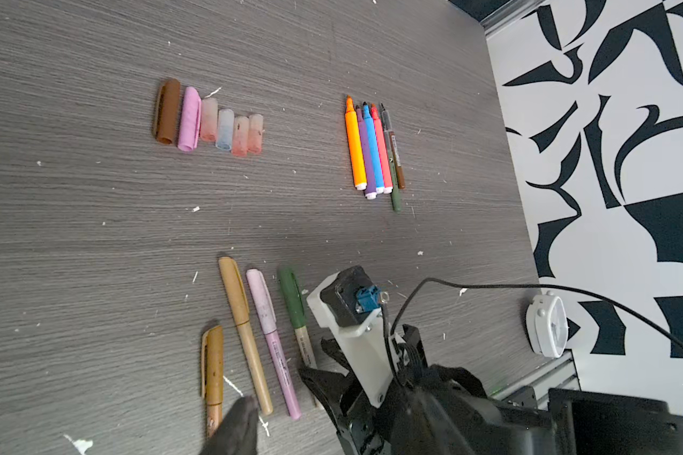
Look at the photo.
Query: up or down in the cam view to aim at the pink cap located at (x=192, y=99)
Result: Up.
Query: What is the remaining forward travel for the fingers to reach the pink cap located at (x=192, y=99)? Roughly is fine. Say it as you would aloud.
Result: Twenty-nine centimetres.
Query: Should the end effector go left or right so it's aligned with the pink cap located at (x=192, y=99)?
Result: Left.
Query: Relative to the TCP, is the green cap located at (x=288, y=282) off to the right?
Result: No.
